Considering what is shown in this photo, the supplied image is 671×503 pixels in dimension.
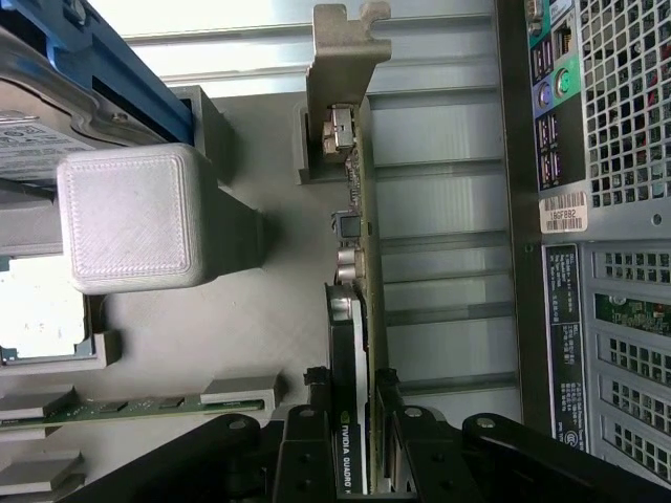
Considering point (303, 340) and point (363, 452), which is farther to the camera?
point (303, 340)

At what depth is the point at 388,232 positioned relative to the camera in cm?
22.7

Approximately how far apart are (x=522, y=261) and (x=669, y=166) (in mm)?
88

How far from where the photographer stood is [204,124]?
181 mm

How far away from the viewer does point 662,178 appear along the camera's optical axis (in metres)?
0.13

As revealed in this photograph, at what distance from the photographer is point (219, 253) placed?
9.6 cm

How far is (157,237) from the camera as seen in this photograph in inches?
3.12

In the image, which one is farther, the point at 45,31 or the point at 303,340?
the point at 303,340

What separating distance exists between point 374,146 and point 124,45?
5.36 inches

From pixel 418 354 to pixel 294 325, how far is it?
7.1cm

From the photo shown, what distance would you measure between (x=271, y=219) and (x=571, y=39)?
0.528 ft

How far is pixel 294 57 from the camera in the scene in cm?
22.4

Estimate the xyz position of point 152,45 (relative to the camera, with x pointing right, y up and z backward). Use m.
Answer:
(-0.099, 0.115, -0.223)

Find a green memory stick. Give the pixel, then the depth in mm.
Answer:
(106, 409), 203 mm

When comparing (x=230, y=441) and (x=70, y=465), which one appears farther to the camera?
(x=70, y=465)

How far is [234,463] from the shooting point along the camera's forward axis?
3.67 inches

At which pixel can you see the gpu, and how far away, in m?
(348, 325), 0.142 m

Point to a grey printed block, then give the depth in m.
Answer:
(131, 216), 0.079 m

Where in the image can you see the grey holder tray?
(211, 335)

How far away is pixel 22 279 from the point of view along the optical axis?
0.20 meters

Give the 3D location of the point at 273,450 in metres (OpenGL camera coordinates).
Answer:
(-0.015, -0.046, -0.097)

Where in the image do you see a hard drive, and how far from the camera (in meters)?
(42,136), 0.130 meters
